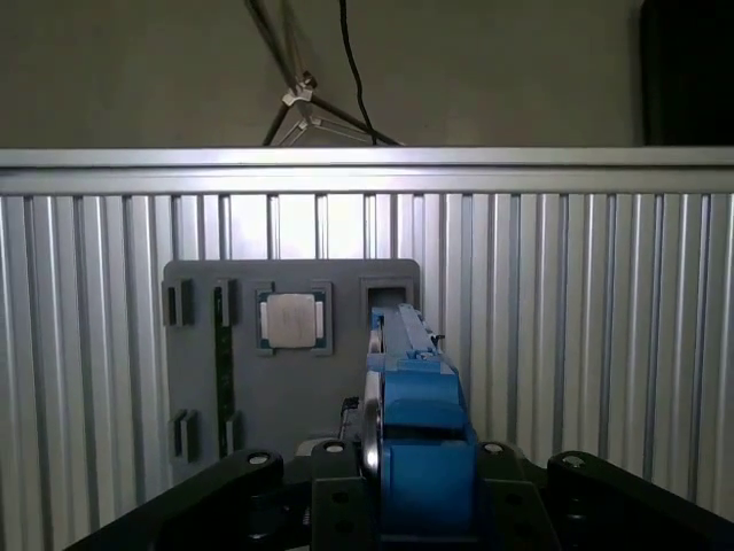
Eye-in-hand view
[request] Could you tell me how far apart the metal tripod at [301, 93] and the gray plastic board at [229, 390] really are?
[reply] 64.2 centimeters
